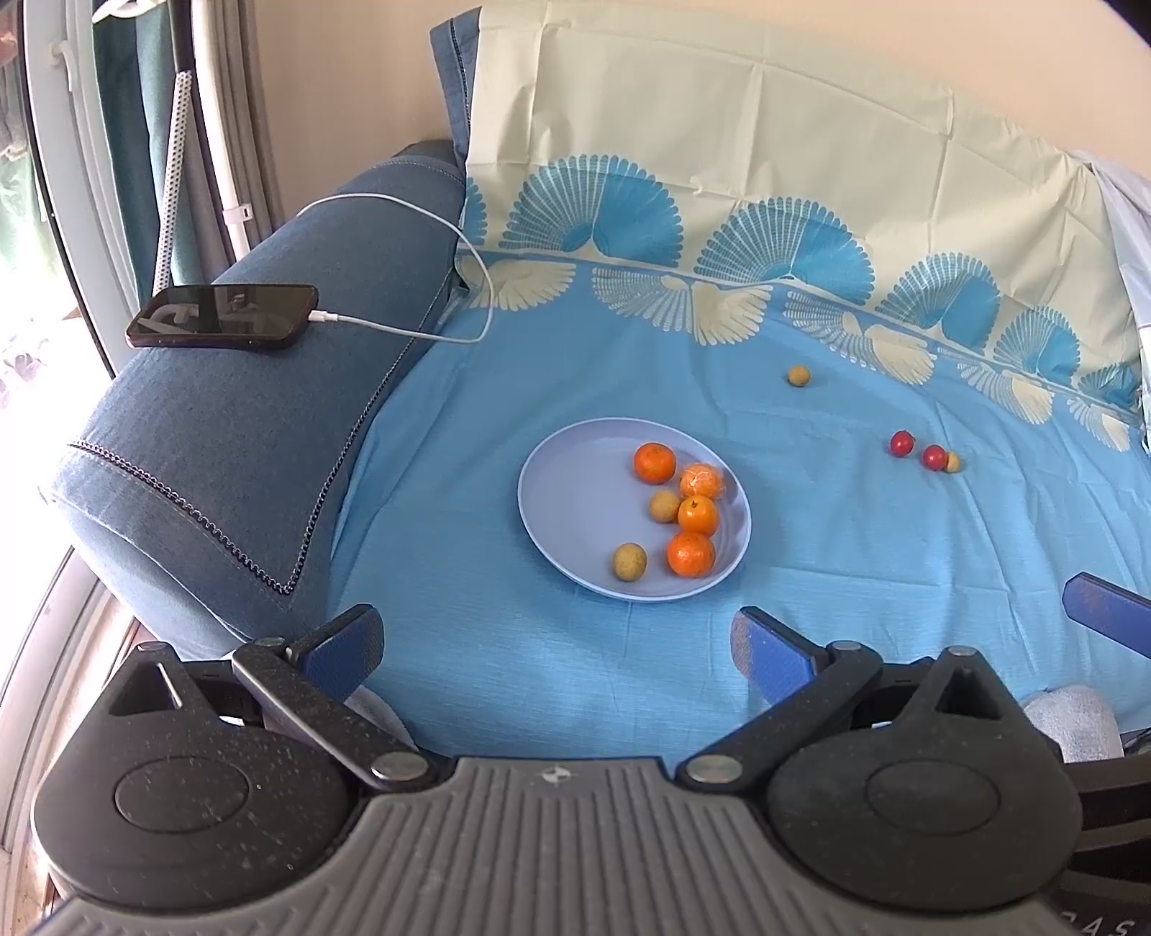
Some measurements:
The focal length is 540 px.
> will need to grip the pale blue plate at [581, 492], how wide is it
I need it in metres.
roughly 0.198 m
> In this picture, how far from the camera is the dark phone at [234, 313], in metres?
roughly 0.347 m
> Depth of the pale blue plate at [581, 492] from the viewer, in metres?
roughly 0.466 m
